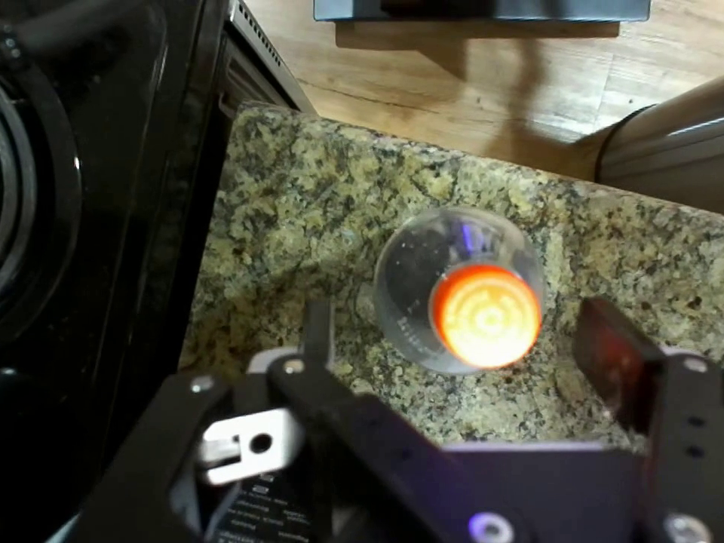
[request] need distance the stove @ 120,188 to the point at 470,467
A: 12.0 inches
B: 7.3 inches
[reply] A
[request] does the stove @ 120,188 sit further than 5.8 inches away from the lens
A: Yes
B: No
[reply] A
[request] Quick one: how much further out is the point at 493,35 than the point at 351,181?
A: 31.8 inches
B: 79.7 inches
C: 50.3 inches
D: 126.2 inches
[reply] A
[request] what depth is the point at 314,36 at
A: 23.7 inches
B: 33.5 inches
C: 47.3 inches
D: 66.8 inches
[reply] C
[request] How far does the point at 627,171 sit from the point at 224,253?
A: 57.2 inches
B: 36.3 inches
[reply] B
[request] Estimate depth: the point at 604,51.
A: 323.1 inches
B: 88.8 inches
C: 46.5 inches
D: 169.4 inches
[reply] C
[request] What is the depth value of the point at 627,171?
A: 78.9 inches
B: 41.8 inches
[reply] B
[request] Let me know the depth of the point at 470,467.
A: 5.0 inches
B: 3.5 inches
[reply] B
